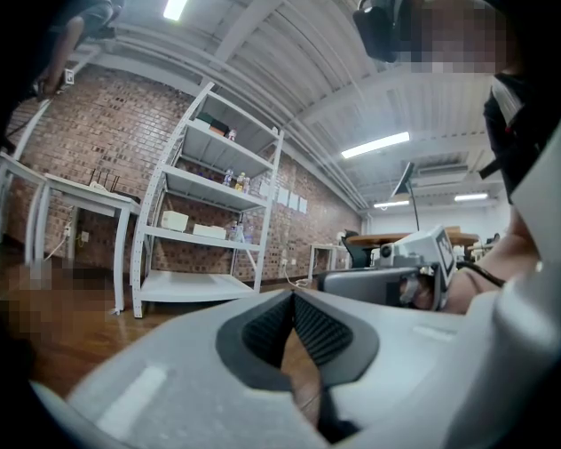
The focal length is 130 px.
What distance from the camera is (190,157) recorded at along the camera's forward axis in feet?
4.016

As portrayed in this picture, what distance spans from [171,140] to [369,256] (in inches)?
84.23

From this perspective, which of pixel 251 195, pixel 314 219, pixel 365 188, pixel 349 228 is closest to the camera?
pixel 251 195

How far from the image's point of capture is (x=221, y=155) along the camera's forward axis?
1.188 metres

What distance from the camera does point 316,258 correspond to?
267.9cm

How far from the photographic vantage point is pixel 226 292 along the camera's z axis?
96.0 cm

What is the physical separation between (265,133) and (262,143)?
0.548 feet

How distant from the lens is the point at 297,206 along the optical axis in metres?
2.402

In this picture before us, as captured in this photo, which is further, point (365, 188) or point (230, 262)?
point (365, 188)

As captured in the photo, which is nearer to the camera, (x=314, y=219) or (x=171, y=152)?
(x=171, y=152)

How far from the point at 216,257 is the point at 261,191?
1.081 meters

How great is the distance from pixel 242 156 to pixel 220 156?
0.795ft

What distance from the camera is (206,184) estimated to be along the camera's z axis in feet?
2.829

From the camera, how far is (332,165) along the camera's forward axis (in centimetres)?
270.0

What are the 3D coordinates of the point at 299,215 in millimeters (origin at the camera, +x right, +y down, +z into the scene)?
(349, -163, 2428)

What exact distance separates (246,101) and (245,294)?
2426 millimetres

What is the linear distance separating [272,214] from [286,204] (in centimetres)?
34.8

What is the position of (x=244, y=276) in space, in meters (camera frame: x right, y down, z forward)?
(-0.471, 0.674, 1.656)

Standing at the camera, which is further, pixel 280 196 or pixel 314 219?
pixel 314 219

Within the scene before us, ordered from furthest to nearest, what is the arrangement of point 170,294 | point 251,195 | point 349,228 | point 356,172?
point 349,228
point 356,172
point 251,195
point 170,294

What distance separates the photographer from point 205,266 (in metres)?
1.340

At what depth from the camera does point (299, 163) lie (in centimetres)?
249.5

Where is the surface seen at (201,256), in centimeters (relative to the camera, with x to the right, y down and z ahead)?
(-86.4, 34.7, 131.7)
